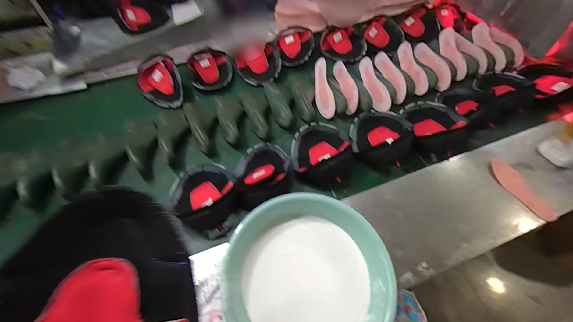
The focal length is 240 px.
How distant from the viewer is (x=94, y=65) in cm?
89.5

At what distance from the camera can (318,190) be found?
0.682m

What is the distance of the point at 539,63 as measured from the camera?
896mm

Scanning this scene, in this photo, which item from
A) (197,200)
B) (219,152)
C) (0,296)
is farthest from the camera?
(219,152)

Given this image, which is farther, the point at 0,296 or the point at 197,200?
the point at 197,200

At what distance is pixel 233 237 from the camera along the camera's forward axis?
47.8 cm

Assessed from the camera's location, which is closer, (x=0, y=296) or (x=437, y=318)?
(x=0, y=296)

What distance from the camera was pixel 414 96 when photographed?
0.888m

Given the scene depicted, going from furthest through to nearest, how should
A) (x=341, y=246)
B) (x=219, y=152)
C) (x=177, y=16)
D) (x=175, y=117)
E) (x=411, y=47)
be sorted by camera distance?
1. (x=177, y=16)
2. (x=411, y=47)
3. (x=175, y=117)
4. (x=219, y=152)
5. (x=341, y=246)

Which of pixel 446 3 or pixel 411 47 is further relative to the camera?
pixel 446 3

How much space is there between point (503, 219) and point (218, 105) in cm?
87.3

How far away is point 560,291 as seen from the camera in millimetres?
1094

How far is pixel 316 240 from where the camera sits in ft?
1.735

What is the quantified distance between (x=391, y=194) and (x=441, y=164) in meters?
0.200

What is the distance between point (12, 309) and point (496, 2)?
1480 millimetres

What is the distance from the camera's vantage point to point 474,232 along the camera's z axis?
0.604m

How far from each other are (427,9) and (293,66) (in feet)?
2.180

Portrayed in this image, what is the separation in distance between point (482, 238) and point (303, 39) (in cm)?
91.3

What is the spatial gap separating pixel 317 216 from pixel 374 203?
0.191 m

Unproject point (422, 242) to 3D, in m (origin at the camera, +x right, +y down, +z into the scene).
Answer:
(0.331, 0.198, 0.590)

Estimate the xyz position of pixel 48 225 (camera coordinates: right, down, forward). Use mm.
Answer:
(-232, 64, 237)

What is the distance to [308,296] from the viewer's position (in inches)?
19.76

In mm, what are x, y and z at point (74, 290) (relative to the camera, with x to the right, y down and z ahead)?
(-199, 121, 227)
